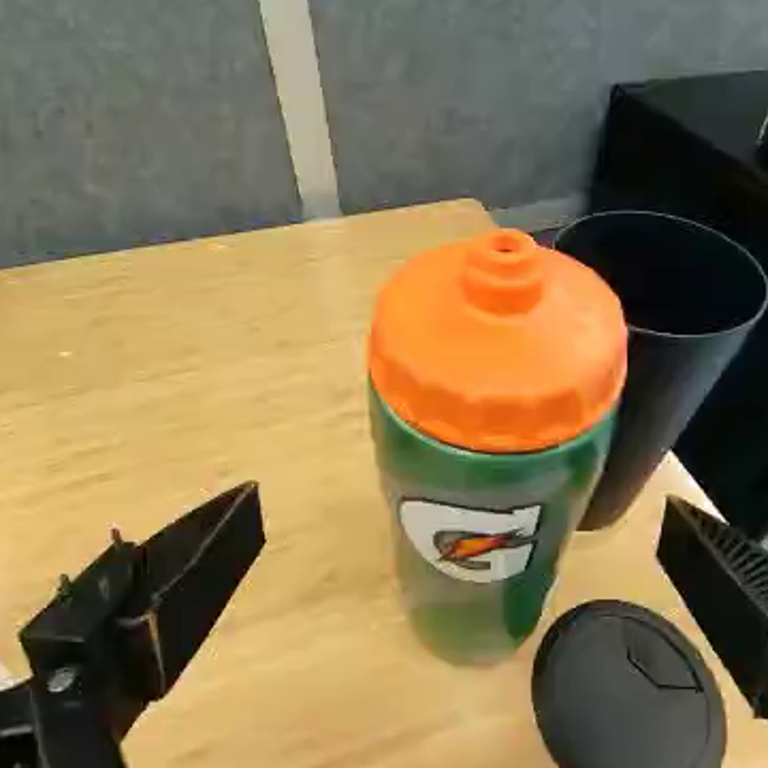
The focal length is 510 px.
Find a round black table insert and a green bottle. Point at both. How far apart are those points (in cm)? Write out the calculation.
Round black table insert: at (630, 709), depth ~ 23.7 cm
Green bottle: at (472, 594), depth ~ 17.9 cm
Difference in the image plane ~ 10.8 cm
Depth difference = 23.7 - 17.9 = 5.8 cm
Total distance = sqrt(difference in the image plane**2 + depth difference**2) = sqrt(10.8**2 + 5.8**2) = 12.3 cm
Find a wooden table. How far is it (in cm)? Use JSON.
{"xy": [293, 713], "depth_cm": 23.5}
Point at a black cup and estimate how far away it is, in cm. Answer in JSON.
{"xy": [679, 314], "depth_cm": 25.3}
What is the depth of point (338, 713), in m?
0.235
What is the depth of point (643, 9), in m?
0.528
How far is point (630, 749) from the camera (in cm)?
22.6
